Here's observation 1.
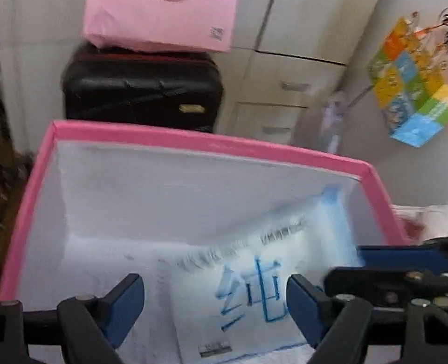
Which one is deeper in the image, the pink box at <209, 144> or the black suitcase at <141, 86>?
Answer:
the black suitcase
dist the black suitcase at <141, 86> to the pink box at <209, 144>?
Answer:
54.4cm
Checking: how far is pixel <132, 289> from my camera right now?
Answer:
12.9cm
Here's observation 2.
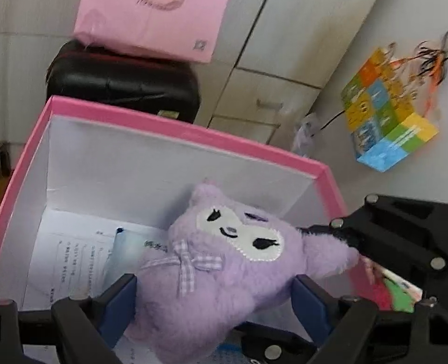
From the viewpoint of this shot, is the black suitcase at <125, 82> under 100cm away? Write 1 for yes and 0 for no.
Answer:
1
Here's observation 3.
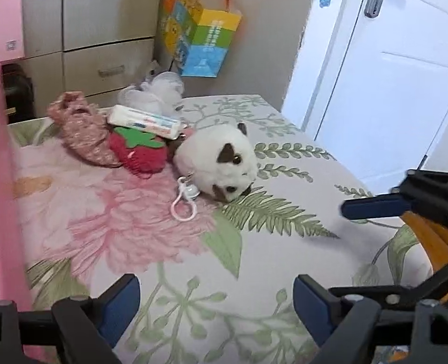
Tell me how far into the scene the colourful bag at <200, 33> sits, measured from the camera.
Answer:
79.2cm
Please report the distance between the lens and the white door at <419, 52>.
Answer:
90.5cm
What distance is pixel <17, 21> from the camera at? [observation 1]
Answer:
67.9cm
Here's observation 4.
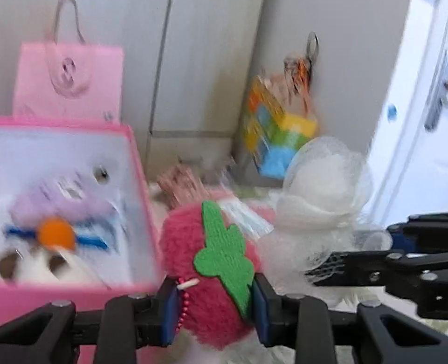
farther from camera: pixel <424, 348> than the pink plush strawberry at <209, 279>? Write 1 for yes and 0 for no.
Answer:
0
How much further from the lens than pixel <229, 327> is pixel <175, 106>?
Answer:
109.5cm
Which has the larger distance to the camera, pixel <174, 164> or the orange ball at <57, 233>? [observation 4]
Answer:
pixel <174, 164>
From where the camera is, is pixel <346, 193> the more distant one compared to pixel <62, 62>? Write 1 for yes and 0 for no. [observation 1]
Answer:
0
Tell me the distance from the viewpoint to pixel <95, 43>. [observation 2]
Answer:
70.7cm
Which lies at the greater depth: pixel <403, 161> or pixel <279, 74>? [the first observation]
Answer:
pixel <279, 74>
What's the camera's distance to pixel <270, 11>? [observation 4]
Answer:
120.2cm
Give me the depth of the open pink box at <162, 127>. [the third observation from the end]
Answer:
22.6cm
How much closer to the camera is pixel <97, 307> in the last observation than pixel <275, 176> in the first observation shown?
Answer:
4.9cm
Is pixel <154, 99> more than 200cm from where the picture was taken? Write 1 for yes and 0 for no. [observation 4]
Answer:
0
